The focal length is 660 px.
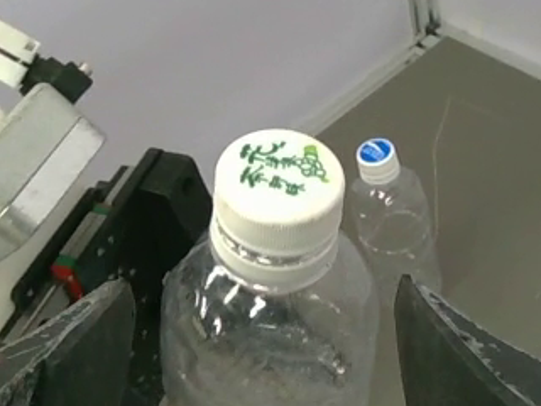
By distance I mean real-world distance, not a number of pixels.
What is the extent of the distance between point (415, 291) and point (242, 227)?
0.128 ft

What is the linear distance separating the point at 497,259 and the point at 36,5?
1.704 ft

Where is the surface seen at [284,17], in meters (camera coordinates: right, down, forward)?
(0.018, -0.230, 0.822)

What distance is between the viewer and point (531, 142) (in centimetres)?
74.9

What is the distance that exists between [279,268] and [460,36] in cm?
83.7

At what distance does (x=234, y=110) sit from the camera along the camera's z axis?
0.85m

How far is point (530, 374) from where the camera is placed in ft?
0.30

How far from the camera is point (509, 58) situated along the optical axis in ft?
2.79

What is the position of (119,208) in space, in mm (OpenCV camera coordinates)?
(-51, 2, 227)

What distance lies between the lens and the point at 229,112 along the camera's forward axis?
2.779ft

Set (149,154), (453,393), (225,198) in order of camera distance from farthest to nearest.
(149,154) → (225,198) → (453,393)

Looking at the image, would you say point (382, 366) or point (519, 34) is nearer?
point (382, 366)

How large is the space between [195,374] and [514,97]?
707 millimetres

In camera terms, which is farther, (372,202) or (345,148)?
(345,148)

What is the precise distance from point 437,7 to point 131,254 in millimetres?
816

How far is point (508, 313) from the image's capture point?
62.5 cm

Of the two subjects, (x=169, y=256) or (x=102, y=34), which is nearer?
(x=169, y=256)

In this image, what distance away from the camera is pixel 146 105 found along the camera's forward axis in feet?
2.53

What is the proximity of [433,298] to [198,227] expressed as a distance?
0.13 m

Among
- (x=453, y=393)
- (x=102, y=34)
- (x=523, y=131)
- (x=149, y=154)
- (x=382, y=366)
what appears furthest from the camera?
(x=523, y=131)

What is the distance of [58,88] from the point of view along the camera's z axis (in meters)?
0.19

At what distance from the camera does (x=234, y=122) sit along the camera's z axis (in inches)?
33.89

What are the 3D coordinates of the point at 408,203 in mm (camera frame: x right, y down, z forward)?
(112, 1, 535)
